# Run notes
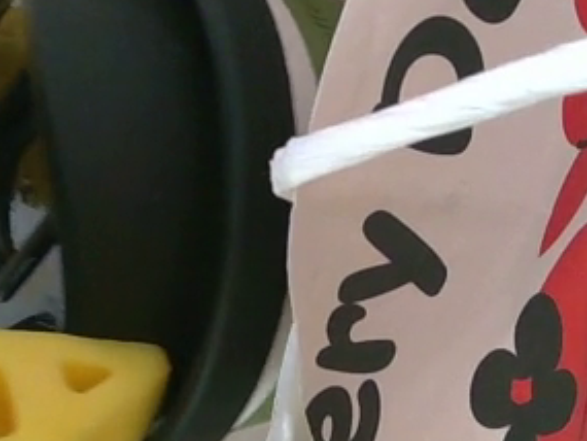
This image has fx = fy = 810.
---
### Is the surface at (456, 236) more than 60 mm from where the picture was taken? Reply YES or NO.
YES

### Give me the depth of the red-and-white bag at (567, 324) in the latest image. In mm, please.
146 mm

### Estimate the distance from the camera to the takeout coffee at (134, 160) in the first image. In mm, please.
95 mm

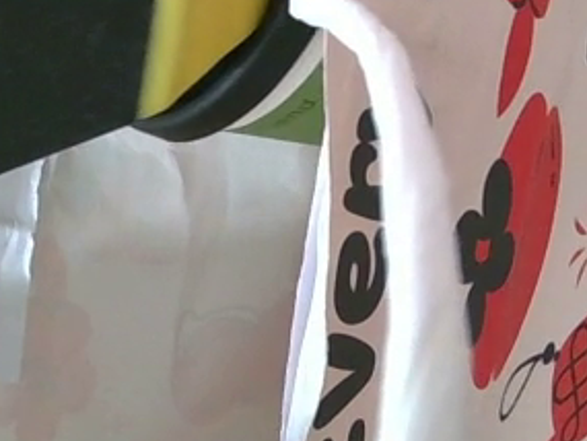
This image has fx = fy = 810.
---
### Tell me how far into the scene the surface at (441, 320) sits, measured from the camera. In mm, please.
71 mm

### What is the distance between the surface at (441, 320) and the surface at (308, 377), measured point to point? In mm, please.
35 mm

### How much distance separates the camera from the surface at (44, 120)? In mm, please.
110 mm

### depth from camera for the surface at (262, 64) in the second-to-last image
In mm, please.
98 mm

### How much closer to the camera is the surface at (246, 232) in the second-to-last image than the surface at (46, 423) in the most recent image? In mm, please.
114 mm

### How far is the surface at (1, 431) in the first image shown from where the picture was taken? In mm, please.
90 mm

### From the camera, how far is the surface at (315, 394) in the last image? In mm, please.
102 mm

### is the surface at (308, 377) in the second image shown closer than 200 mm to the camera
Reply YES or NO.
YES

